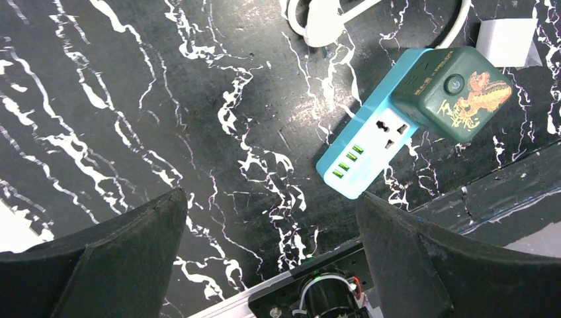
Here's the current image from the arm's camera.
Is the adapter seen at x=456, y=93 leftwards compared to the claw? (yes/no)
no

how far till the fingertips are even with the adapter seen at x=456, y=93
9.0 cm.

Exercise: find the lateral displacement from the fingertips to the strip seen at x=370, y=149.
Probably 9.7 cm to the right.

